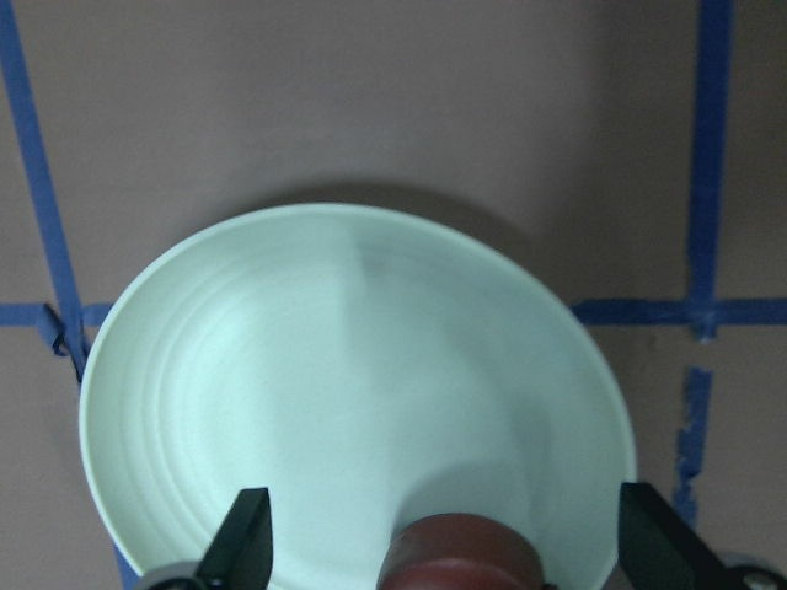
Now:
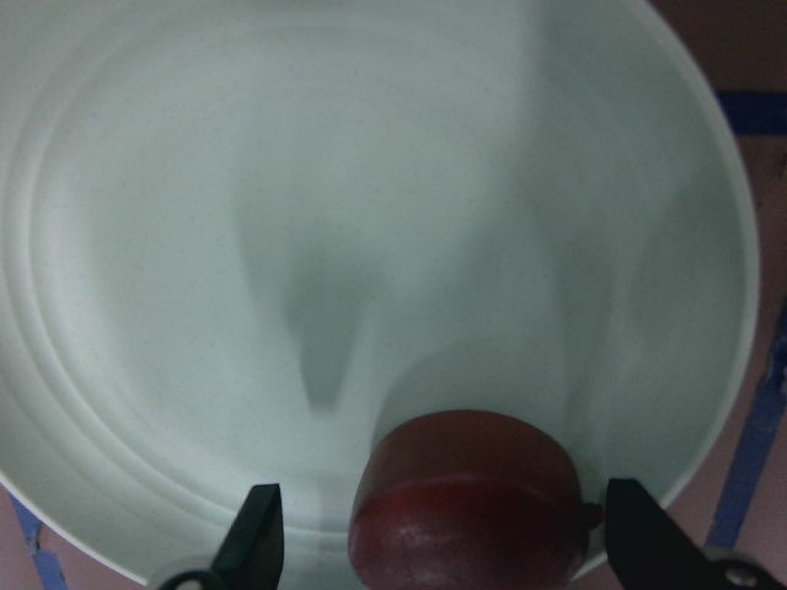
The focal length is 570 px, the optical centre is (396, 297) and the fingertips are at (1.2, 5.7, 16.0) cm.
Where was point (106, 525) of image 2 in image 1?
out of view
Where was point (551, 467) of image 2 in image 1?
[519, 557]
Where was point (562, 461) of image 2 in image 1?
[528, 553]
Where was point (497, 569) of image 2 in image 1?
out of view
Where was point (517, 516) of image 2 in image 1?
out of view
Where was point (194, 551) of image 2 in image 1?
out of view
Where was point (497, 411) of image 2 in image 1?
[481, 514]
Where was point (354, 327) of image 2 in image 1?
[377, 452]
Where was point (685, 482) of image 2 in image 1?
[603, 581]
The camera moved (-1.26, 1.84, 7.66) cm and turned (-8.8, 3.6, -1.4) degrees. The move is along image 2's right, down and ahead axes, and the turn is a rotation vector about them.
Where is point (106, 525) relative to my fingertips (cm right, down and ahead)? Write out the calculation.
Match in image 1: out of view, so can't triangulate
Depth ≈ 17.1 cm
Right of the camera = (x - centre x) × depth / focal length = (106 - 396) × 17.1 / 570 = -8.7 cm
Down from the camera = (y - centre y) × depth / focal length = (525 - 297) × 17.1 / 570 = 6.8 cm
From the fingertips = (right, down, depth) - fingertips = (-8.7, 6.8, 17.1) - (1.2, 5.7, 16.0) = (-9.9, 1.1, 1.1) cm
Is that point where the fingertips would close? no
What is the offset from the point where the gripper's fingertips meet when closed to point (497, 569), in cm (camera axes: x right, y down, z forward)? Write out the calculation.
Match in image 1: out of view, so can't triangulate
Depth ≈ 14.6 cm
Right of the camera = (x - centre x) × depth / focal length = (497 - 396) × 14.6 / 570 = 2.6 cm
Down from the camera = (y - centre y) × depth / focal length = (569 - 297) × 14.6 / 570 = 7.0 cm
From the fingertips = (right, down, depth) - fingertips = (2.6, 7.0, 14.6) - (1.2, 5.7, 16.0) = (1.4, 1.3, -1.4) cm
Is that point where the fingertips would close? maybe
